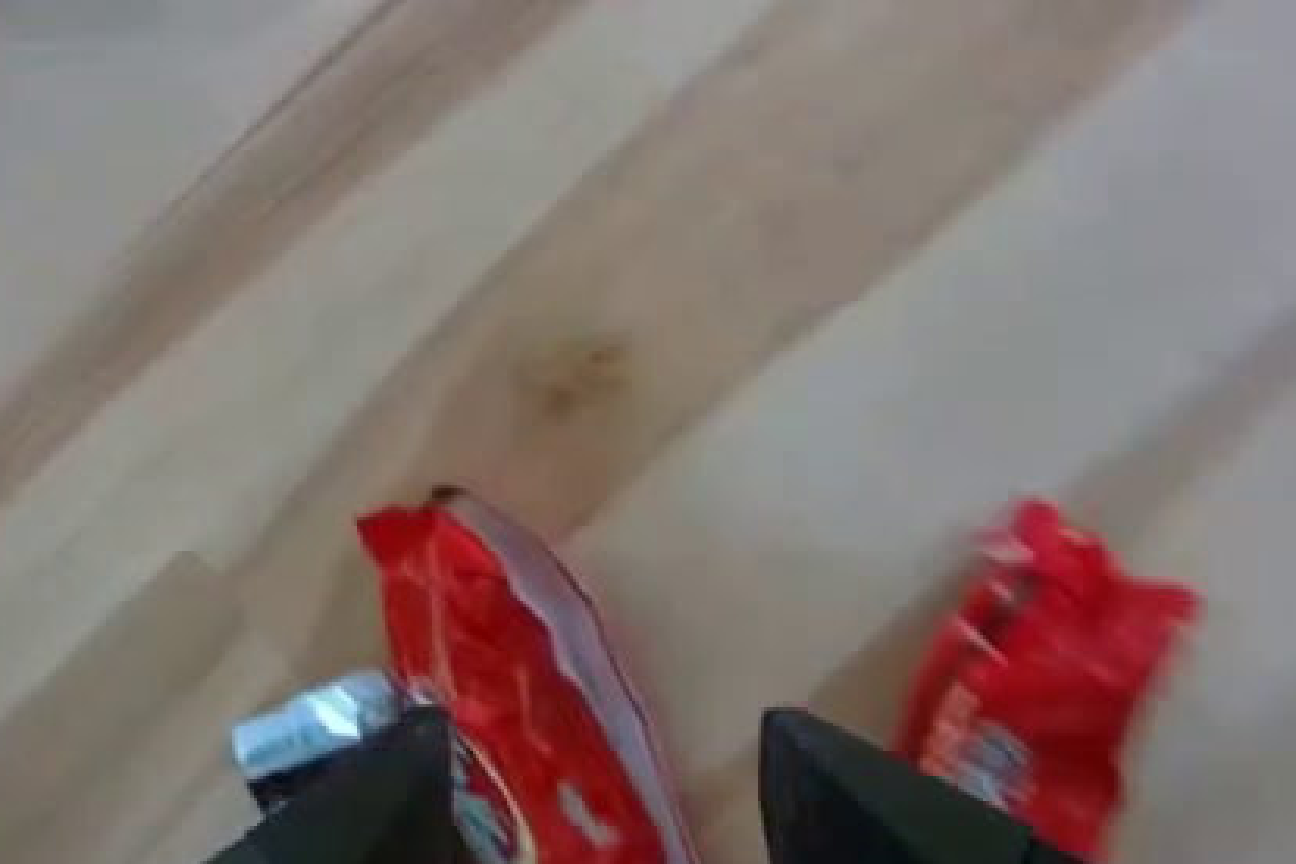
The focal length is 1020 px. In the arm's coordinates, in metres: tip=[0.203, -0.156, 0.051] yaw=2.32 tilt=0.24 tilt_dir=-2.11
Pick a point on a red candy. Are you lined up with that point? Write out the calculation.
Red candy: at (555, 784)
Going straight down, the gripper lands at: (604, 666)
Gap right in the picture: about -0.007 m
Gap up in the picture: about -0.017 m
Picture right, in the arm's axes = (cos(yaw), sin(yaw)) = (cos(2.32), sin(2.32)) = (-0.681, 0.732)
Picture up, in the arm's axes = (-sin(yaw), cos(yaw)) = (-0.732, -0.681)
Move = gap right * picture right + gap up * picture up = -0.007 * (-0.681, 0.732) + (-0.017) * (-0.732, -0.681) = (0.017, 0.006) m
Goal = tip + move = (0.203, -0.156) + (0.017, 0.006) = (0.220, -0.150) m
Distance to move = sqrt(0.017^2 + 0.006^2) = 0.018 m
Lined up (within 0.02 m)? 0.018 < 0.02, so yes
